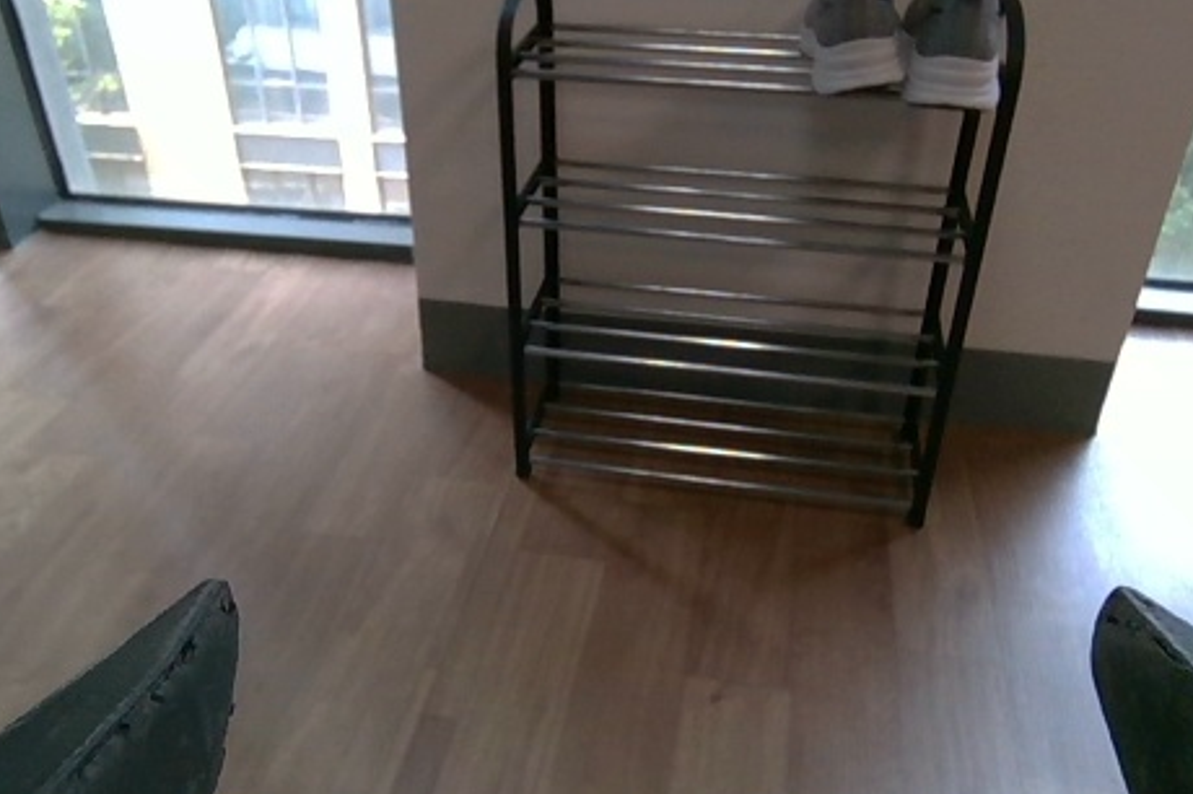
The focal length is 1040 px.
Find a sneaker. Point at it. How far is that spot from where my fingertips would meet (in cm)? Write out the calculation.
Where the fingertips would meet: pixel (662, 615), depth ≈ 10.0 cm
Sneaker: pixel (849, 32), depth ≈ 90.3 cm
Forward = object depth − fingertip depth = 90.3 − 10.0 = 80.3 cm
Right of the fingertips ≈ 22.7 cm
Down from the fingertips ≈ -33.0 cm
Total distance = √(forward² + right² + down²) = √(80.3² + 22.7² + (-33.0)²) = 89.7 cm
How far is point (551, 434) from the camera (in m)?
1.26
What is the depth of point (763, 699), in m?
0.95
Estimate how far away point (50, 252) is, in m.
1.72
